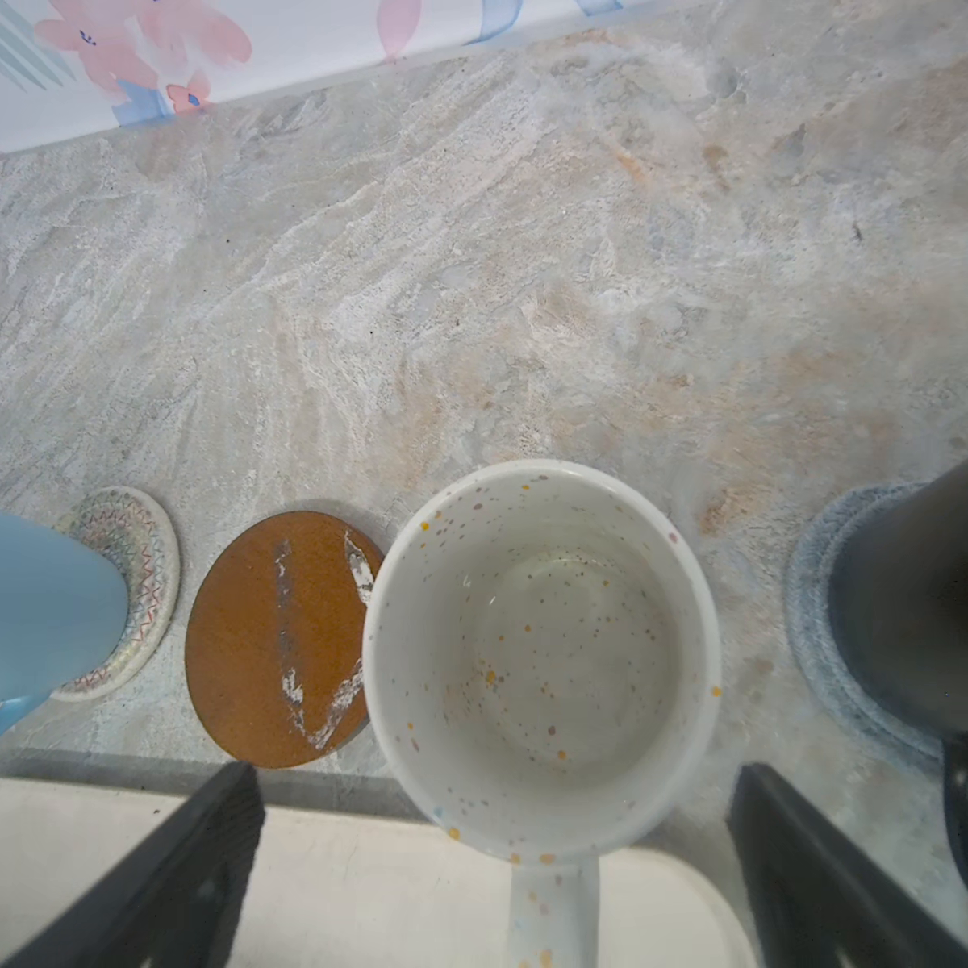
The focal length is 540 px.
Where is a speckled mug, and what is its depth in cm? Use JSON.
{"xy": [542, 638], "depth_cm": 21.9}
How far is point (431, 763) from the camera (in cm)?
14.5
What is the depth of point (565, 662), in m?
0.21
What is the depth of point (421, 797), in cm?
13.2
